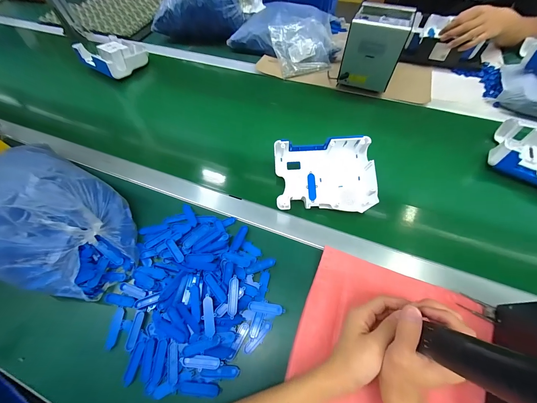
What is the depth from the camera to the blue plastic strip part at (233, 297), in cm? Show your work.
Edge pixels: (234, 276), (232, 318)
Physical span across the line of sight ≈ 6.5 cm
Span in pixels = √((234 - 232)² + (318 - 276)²) = 42 px
Focal length ≈ 230 px
Distance = focal length · physical span / span in pixels = 230 · 6.5 / 42 = 35.6 cm
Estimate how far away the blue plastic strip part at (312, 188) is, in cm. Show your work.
Edge pixels: (311, 172), (312, 201)
Physical span across the line of sight ≈ 5.7 cm
Span in pixels = √((312 - 311)² + (201 - 172)²) = 29 px
Distance = focal length · physical span / span in pixels = 230 · 5.7 / 29 = 45.2 cm
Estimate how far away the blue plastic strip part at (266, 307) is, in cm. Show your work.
Edge pixels: (248, 304), (284, 312)
Physical span across the line of sight ≈ 5.8 cm
Span in pixels = √((284 - 248)² + (312 - 304)²) = 37 px
Distance = focal length · physical span / span in pixels = 230 · 5.8 / 37 = 36.1 cm
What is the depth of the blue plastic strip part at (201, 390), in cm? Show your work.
Edge pixels: (177, 387), (220, 391)
Physical span across the line of sight ≈ 5.9 cm
Span in pixels = √((220 - 177)² + (391 - 387)²) = 43 px
Distance = focal length · physical span / span in pixels = 230 · 5.9 / 43 = 31.6 cm
